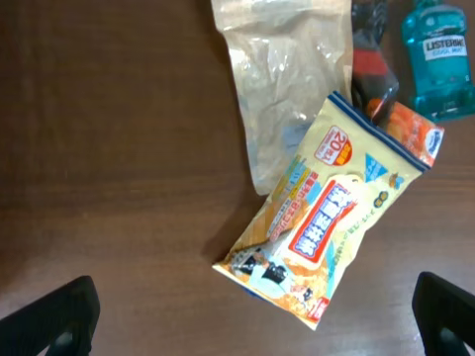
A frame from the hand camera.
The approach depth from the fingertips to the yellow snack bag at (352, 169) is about 229 millimetres.
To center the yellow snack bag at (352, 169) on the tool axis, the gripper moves 97 millimetres right and 64 millimetres down.
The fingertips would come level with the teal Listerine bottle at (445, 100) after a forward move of 311 millimetres.
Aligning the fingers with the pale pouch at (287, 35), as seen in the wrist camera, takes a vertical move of 59 millimetres up.
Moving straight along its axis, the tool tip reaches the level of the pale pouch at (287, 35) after 309 millimetres.
